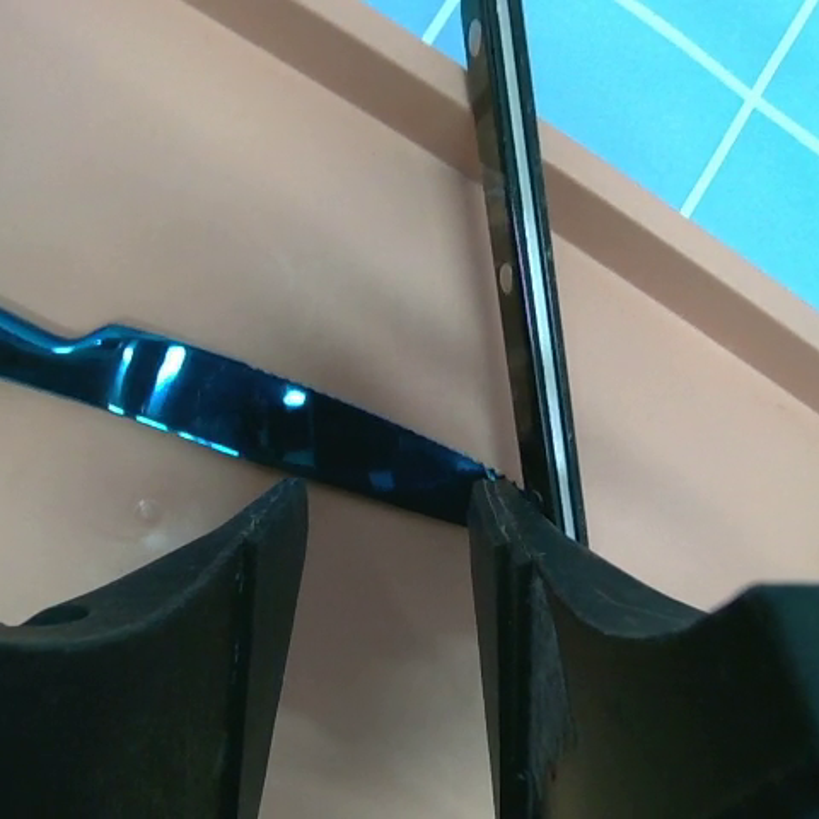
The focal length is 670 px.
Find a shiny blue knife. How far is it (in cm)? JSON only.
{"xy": [224, 405], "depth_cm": 14.8}
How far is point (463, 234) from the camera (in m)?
0.16
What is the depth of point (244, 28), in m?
0.15
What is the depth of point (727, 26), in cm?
17.9
